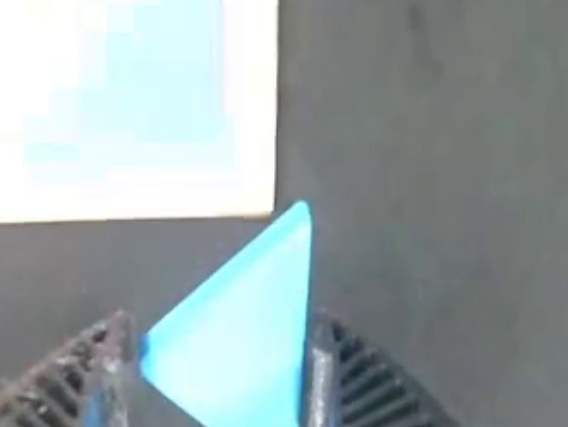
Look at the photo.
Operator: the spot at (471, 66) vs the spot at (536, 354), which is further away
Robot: The spot at (536, 354).
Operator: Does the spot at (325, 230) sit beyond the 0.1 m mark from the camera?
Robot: Yes.
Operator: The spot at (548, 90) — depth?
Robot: About 0.19 m.
